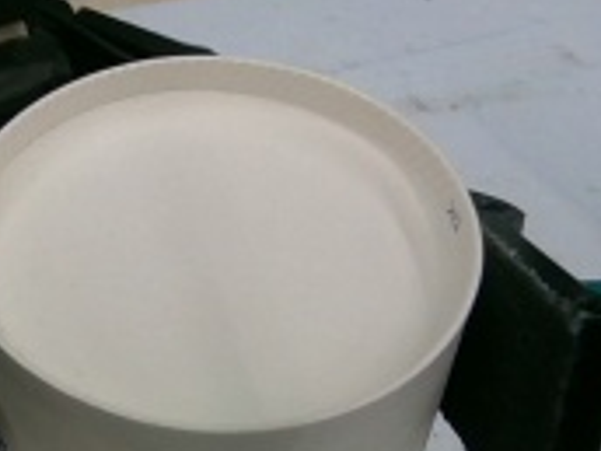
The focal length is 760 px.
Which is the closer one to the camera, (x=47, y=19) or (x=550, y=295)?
(x=550, y=295)

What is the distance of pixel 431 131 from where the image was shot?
0.393 meters

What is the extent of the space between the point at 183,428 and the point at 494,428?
40 mm

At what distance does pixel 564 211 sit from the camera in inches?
13.65

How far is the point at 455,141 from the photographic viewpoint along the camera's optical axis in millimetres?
387

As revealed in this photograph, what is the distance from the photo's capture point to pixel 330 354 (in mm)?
76

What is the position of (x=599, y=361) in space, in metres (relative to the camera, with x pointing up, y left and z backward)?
(-0.013, -0.027, -0.078)

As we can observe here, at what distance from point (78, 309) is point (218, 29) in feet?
1.398

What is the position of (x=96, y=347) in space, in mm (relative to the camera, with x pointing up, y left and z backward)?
(-12, 20, -73)

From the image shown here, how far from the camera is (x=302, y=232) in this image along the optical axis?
0.279ft

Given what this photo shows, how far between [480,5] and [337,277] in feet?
1.510

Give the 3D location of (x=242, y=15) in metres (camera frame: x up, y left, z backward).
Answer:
(0.133, 0.039, -0.498)

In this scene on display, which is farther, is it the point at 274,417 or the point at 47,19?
the point at 47,19

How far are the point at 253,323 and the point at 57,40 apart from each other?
117 millimetres

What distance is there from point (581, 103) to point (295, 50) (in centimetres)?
15.3

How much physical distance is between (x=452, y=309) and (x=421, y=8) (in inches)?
17.78

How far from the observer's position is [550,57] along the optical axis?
0.455m

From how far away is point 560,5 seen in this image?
20.02 inches

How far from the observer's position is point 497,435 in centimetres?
9.0

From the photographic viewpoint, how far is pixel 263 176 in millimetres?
89

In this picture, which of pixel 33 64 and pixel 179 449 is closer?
pixel 179 449
